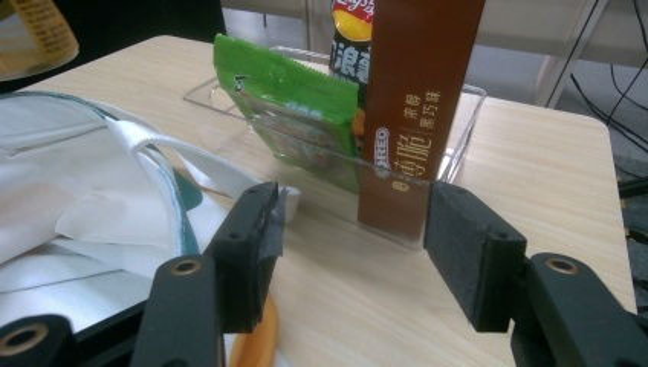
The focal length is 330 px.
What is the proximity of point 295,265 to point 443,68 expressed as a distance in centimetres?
18.0

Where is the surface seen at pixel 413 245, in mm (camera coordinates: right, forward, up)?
(75, 275, -49)

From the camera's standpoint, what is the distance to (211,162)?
17.0 centimetres

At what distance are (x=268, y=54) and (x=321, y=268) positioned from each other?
164 millimetres

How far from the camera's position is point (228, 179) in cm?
18.8

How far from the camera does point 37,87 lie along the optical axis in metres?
0.522

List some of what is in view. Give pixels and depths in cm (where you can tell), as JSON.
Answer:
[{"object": "clear plastic tray", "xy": [466, 113]}, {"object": "green snack packet", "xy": [291, 107], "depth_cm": 21.9}, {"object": "brown box", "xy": [425, 100], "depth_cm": 19.1}]

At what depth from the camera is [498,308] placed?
75 mm

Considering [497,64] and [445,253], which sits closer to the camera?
[445,253]

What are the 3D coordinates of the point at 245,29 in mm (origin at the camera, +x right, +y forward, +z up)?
(-599, 2534, 1196)

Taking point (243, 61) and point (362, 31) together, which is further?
point (362, 31)

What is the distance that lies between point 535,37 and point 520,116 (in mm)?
1198

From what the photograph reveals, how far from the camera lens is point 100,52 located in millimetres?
1259

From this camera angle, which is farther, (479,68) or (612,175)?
(479,68)

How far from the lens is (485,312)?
0.249 ft

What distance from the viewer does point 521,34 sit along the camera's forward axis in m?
1.345

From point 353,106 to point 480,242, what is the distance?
0.139 meters

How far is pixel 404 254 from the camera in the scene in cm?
27.4
